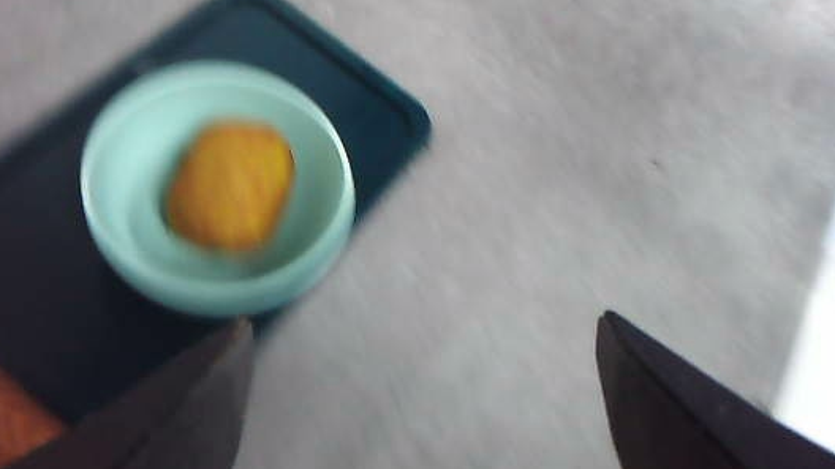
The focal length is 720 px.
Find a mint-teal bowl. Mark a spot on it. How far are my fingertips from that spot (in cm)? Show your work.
Where the fingertips would meet: pixel (433, 335), depth ~ 12.3 cm
Mint-teal bowl: pixel (139, 138), depth ~ 36.3 cm
Forward = object depth - fingertip depth = 36.3 - 12.3 = 24.0 cm
Right of the fingertips ~ -14.6 cm
Down from the fingertips ~ -4.2 cm
Straight-line distance = sqrt(forward**2 + right**2 + down**2) = sqrt(24.0**2 + (-14.6)**2 + (-4.2)**2) = 28.4 cm
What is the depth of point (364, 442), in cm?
35.6
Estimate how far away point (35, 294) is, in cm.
34.5
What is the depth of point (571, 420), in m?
0.390
